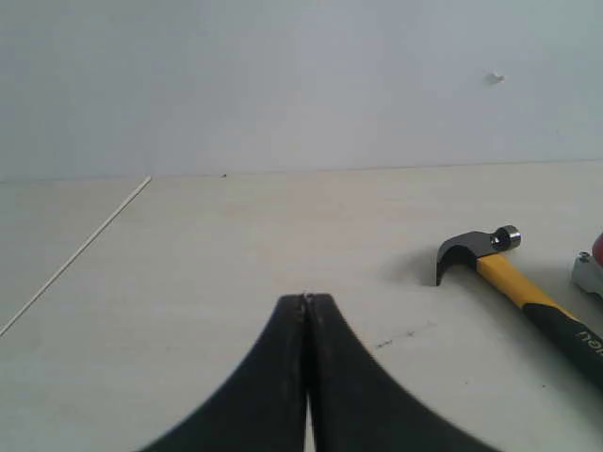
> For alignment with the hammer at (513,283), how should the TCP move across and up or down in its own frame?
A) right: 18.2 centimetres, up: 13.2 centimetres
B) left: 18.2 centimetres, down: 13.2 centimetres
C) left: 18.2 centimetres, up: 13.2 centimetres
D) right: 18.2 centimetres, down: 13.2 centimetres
D)
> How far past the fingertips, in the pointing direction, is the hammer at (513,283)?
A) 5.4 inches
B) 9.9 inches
B)
